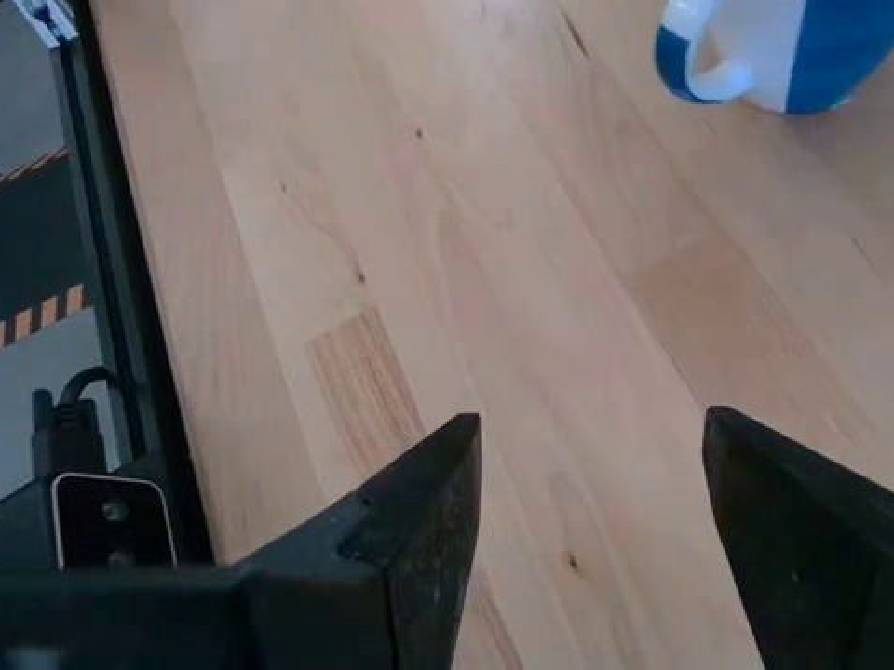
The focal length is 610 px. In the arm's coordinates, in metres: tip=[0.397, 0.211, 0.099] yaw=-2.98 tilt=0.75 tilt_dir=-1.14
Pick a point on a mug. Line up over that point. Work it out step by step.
Mug: pixel (801, 47)
Going straight down, the gripper lands at: (644, 498)
Offset right in the picture ~ 0.066 m
Offset up in the picture ~ 0.141 m
Picture right, in the arm's axes = (cos(yaw), sin(yaw)) = (cos(-2.98), sin(-2.98)) = (-0.987, -0.161)
Picture up, in the arm's axes = (-sin(yaw), cos(yaw)) = (0.161, -0.987)
Move = offset right * picture right + offset up * picture up = 0.066 * (-0.987, -0.161) + 0.141 * (0.161, -0.987) = (-0.042, -0.150) m
Goal = tip + move = (0.397, 0.211) + (-0.042, -0.150) = (0.355, 0.061) m
Length of the move = sqrt((-0.042)**2 + (-0.150)**2) = 0.156 m
Lined up already (within 0.02 m)? 0.156 >= 0.02, so no
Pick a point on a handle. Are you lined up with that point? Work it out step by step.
Handle: pixel (710, 86)
Going straight down, the gripper lands at: (644, 498)
Offset right in the picture ~ 0.036 m
Offset up in the picture ~ 0.137 m
Picture right, in the arm's axes = (cos(yaw), sin(yaw)) = (cos(-2.98), sin(-2.98)) = (-0.987, -0.161)
Picture up, in the arm's axes = (-sin(yaw), cos(yaw)) = (0.161, -0.987)
Move = offset right * picture right + offset up * picture up = 0.036 * (-0.987, -0.161) + 0.137 * (0.161, -0.987) = (-0.013, -0.141) m
Goal = tip + move = (0.397, 0.211) + (-0.013, -0.141) = (0.384, 0.070) m
Length of the move = sqrt((-0.013)**2 + (-0.141)**2) = 0.142 m
Lined up (within 0.02 m)? 0.142 >= 0.02, so no
